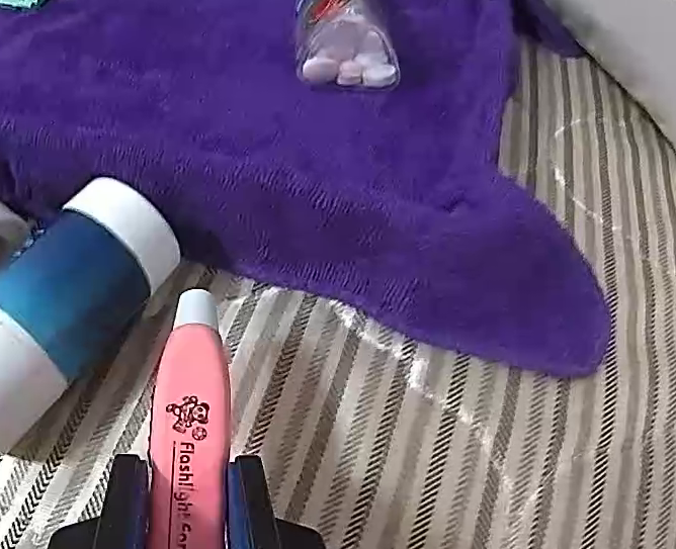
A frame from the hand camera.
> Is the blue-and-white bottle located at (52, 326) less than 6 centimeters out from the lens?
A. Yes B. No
B
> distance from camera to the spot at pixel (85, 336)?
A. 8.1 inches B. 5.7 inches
B
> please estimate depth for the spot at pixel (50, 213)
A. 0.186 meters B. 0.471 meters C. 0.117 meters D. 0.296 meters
A
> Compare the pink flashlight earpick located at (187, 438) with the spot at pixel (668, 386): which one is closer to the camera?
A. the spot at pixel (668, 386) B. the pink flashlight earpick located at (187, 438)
B
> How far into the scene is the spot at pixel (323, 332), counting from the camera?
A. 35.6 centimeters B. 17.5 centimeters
B
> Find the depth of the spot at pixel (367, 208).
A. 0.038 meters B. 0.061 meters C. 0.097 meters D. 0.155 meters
D
